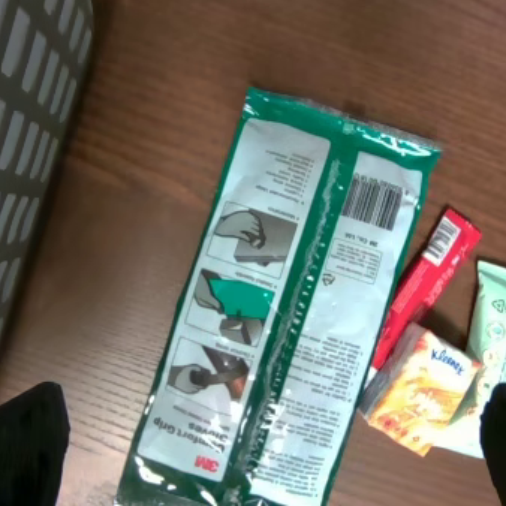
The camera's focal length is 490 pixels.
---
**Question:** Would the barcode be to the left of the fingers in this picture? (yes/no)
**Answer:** no

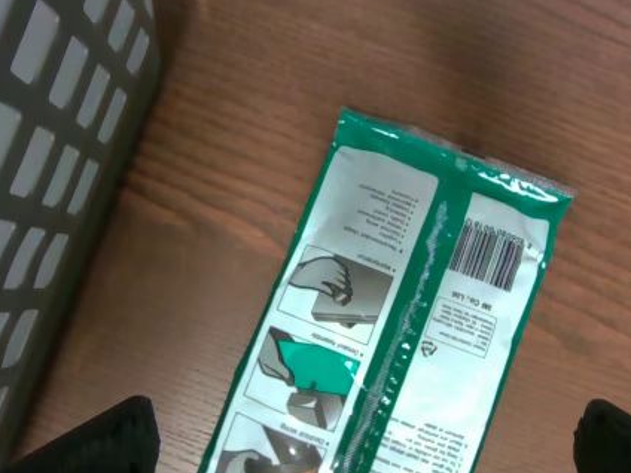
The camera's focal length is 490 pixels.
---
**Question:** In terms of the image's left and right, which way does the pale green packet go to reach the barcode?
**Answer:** right

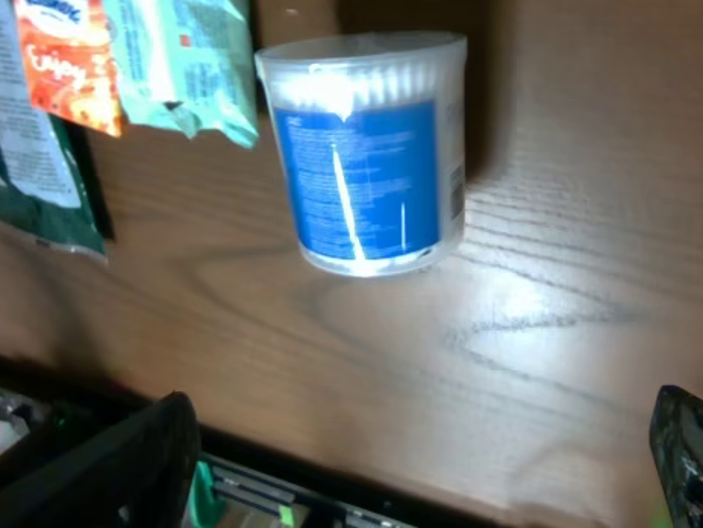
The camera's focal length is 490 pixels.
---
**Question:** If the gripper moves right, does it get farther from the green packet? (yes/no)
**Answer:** yes

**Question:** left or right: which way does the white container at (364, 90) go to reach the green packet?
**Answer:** left

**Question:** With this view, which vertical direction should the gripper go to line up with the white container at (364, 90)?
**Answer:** up

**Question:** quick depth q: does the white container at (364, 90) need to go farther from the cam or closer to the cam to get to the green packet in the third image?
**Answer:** farther

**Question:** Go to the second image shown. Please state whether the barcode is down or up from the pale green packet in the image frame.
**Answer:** up

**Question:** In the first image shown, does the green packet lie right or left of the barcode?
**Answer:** left

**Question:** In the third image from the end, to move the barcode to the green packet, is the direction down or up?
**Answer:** down

